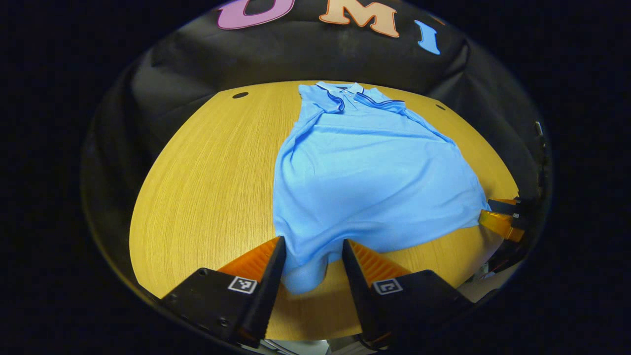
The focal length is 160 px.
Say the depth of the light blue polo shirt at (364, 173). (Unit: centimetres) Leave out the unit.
19.3
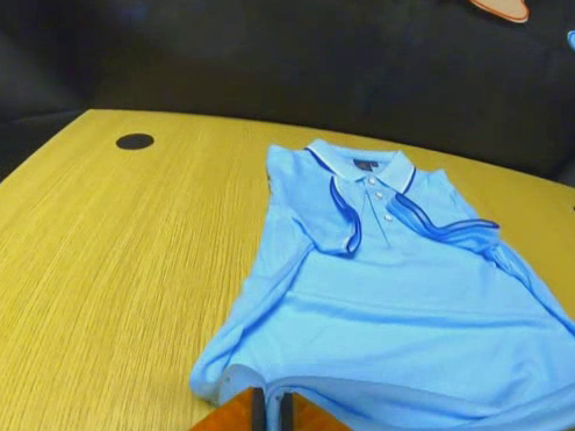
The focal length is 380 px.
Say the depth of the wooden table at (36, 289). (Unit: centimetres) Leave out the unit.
23.5
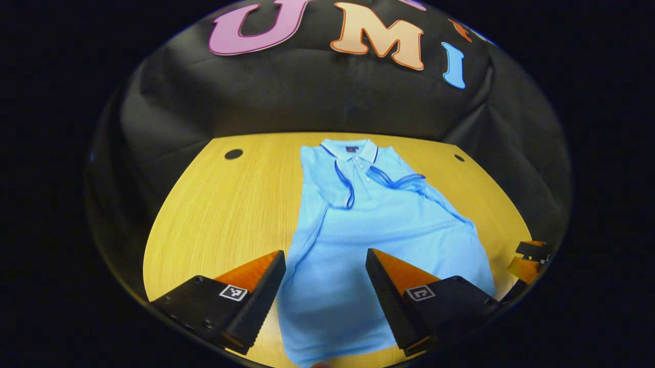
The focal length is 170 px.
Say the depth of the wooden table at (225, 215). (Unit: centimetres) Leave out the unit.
22.9
